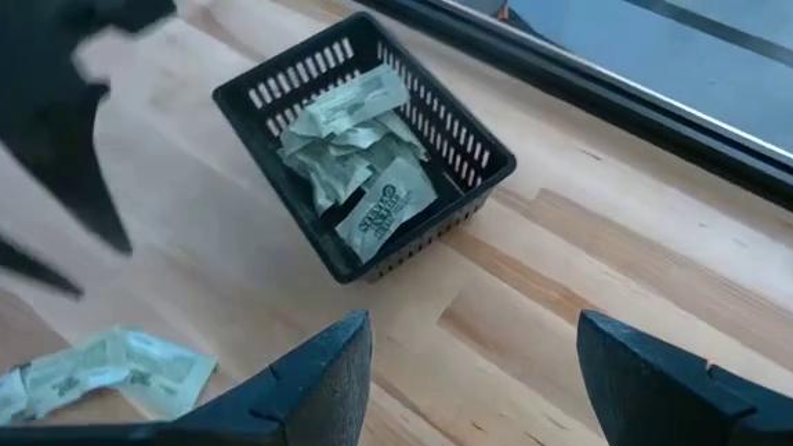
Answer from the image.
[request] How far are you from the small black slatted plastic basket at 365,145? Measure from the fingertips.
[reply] ~19.5 centimeters
